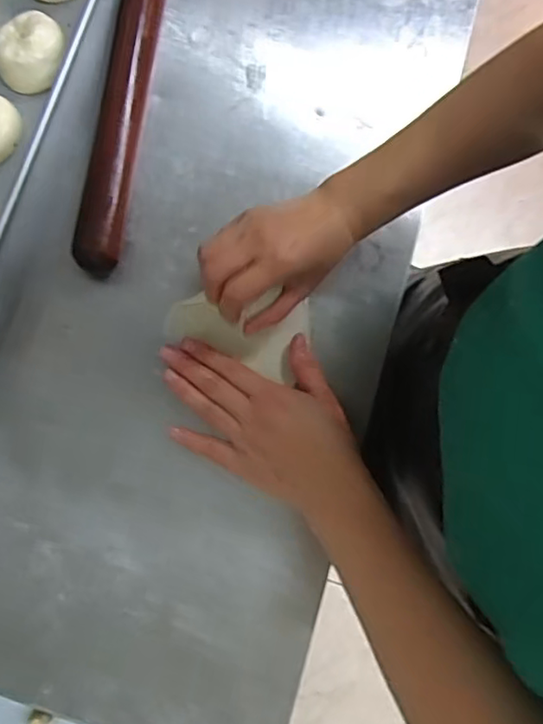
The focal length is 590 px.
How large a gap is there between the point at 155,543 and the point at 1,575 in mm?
119

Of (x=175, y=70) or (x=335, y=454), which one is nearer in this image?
(x=335, y=454)

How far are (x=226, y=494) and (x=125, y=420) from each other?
0.10m

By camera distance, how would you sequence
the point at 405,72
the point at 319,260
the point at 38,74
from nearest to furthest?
the point at 319,260 < the point at 38,74 < the point at 405,72

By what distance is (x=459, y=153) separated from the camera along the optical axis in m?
0.41

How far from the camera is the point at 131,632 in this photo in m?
0.47

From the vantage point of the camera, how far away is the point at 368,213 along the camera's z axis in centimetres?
43.4

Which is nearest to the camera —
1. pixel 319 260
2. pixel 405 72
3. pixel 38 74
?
pixel 319 260

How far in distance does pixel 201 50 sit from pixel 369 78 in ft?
0.53

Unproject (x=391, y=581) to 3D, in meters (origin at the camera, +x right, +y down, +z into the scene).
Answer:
(0.071, 0.130, 0.385)

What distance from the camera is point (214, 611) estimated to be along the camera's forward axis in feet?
1.56

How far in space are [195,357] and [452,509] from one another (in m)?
0.23

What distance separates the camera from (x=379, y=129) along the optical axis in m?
0.53

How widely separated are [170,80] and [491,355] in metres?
0.38

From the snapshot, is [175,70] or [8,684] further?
[175,70]

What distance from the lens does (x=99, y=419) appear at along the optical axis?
18.65 inches

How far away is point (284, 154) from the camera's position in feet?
1.70

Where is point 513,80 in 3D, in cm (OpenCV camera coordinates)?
(15.7, -18.4, 37.6)

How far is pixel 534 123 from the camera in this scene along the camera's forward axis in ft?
1.26

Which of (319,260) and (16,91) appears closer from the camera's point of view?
(319,260)

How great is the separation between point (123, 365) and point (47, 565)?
162 mm

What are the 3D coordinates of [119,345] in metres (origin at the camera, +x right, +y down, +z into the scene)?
(-0.128, -0.015, 0.483)

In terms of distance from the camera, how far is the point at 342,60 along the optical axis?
0.53 metres
